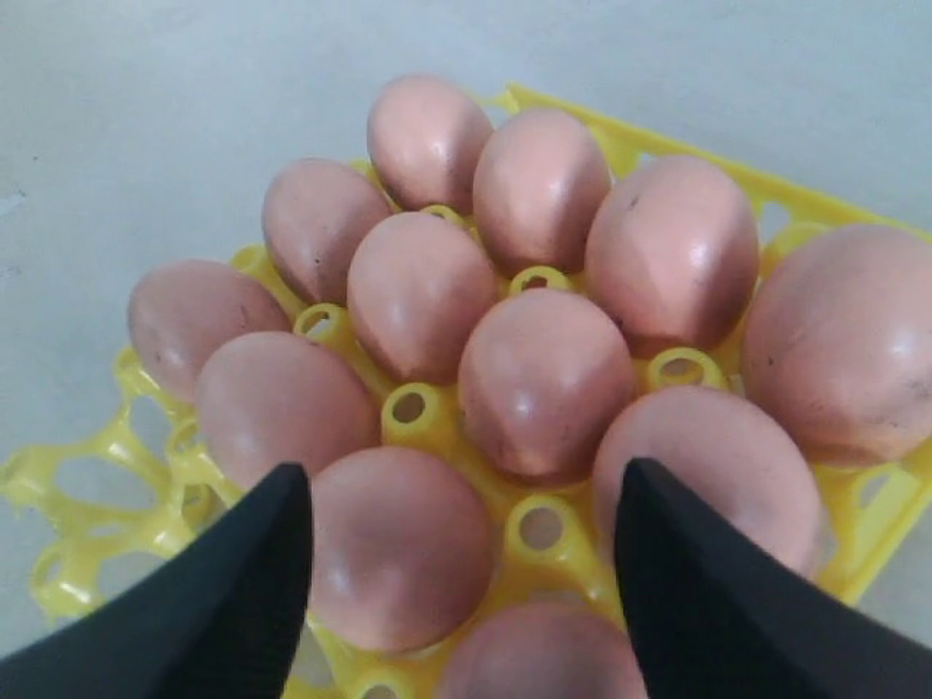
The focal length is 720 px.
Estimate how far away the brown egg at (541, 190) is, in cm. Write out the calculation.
Physical size ≈ 4.4 cm
Edge pixels: (536, 108), (547, 263)
Size in the image = √((547 - 536)² + (263 - 108)²) = 155 px
Distance = focal length · physical size / size in the image = 720 · 4.4 / 155 = 20.4 cm
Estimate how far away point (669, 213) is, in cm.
16.9
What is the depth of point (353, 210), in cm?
21.3
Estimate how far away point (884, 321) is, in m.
0.139
